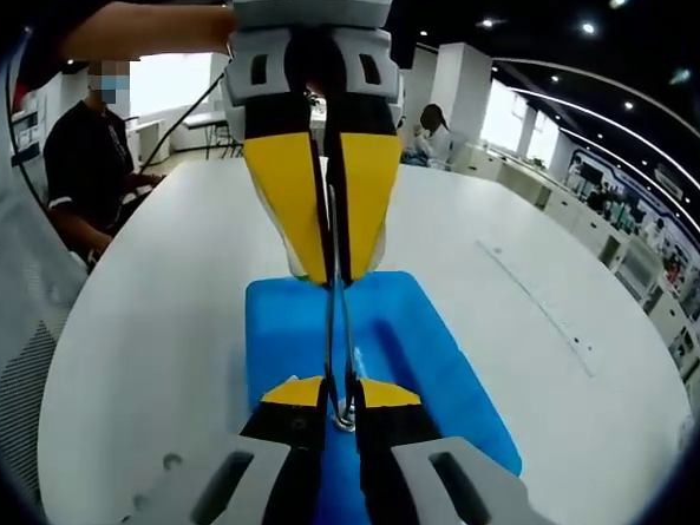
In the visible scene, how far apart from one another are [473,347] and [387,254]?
15.2cm

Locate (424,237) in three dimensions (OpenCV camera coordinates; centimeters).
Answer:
(11.0, -3.7, 35.8)

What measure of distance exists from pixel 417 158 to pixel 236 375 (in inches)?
91.69

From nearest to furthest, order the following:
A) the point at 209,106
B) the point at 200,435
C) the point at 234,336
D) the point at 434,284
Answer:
the point at 200,435 → the point at 234,336 → the point at 434,284 → the point at 209,106

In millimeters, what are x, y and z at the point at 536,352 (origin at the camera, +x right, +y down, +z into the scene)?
(204, 96, 202)

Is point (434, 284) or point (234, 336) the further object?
point (434, 284)

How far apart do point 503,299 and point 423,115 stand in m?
2.334

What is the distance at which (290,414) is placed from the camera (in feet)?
0.236

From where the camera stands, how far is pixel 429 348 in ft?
0.522

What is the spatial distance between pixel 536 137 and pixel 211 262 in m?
6.374

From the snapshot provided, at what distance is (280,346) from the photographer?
0.175 m

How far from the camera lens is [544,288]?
11.99 inches

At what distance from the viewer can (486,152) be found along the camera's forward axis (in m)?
2.647

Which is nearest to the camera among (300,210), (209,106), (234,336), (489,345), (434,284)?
(300,210)

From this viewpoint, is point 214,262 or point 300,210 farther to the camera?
point 214,262

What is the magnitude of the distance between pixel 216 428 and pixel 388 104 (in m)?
0.198

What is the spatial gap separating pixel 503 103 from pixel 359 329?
18.097ft

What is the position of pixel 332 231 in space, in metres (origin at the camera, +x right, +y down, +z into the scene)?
(-0.005, -0.009, 0.076)

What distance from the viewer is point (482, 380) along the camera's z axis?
0.174 metres

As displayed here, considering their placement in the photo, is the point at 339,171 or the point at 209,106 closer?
the point at 339,171

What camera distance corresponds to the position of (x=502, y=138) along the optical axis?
12.845 ft

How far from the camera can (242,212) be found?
13.29 inches

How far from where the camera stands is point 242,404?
5.30 inches
